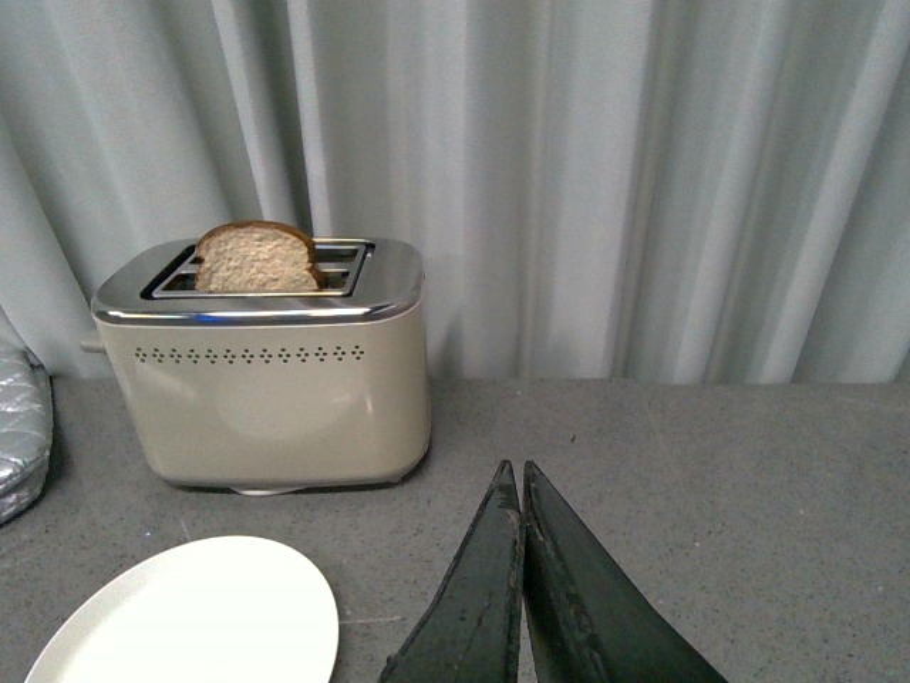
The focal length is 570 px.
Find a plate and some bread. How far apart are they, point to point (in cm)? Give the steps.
Plate: pixel (225, 608), depth ≈ 39.9 cm
Bread: pixel (250, 255), depth ≈ 43.8 cm
Difference across the image ≈ 25.7 cm
Depth difference = 43.8 - 39.9 = 3.9 cm
Total distance = sqrt(difference across the image^2 + depth difference^2) = sqrt(25.7^2 + 3.9^2) = 26.0 cm
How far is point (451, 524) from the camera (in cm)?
46.6
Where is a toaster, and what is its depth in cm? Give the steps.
Pixel: (273, 392)
Edges: (114, 372), (425, 356)
Apparent size = sqrt((425 - 114)^2 + (372 - 356)^2) = 311 px
Physical size ≈ 23.9 cm
Distance = focal length * physical size / apparent size = 570 * 23.9 / 311 = 43.8 cm
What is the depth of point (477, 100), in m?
0.519
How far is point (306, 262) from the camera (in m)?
0.439
